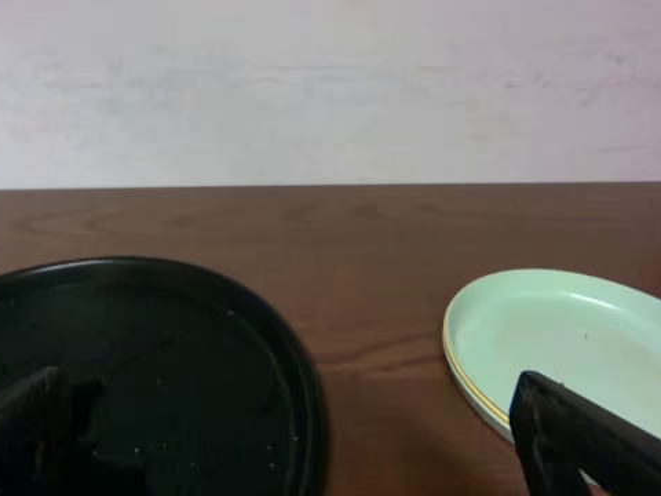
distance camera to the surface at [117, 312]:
370 mm
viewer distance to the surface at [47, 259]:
459 mm
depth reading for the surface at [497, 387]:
318 mm
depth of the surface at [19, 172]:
584 mm
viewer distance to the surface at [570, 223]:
562 mm
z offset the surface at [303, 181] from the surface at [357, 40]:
87 mm
